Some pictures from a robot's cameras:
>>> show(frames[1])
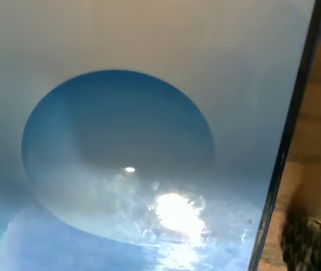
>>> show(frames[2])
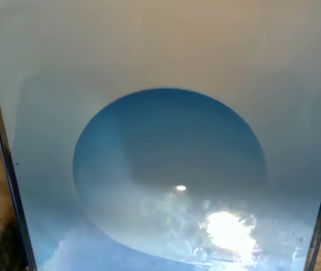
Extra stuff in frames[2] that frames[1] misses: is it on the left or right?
left
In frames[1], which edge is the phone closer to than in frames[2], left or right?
left
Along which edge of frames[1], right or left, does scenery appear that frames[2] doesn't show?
right
